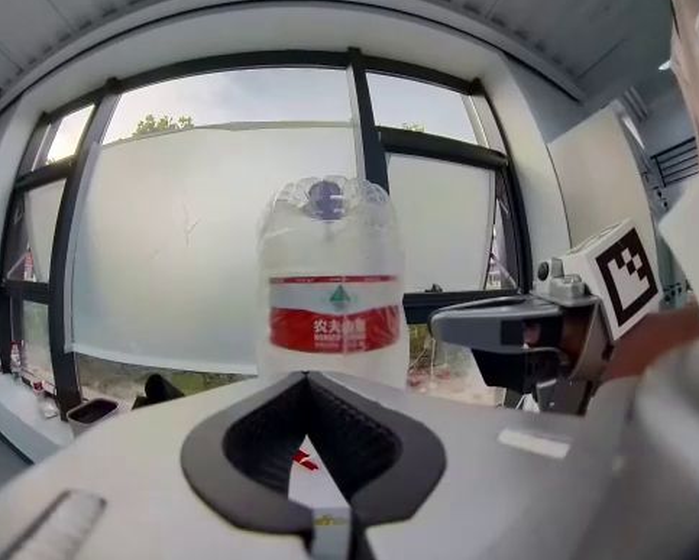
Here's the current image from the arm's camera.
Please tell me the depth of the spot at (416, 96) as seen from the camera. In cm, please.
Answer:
118.1
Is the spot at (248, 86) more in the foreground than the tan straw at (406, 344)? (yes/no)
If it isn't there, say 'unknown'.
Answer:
unknown
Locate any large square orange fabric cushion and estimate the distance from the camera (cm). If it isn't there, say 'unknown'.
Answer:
unknown
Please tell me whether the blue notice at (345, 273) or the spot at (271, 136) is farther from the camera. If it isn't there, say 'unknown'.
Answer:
unknown
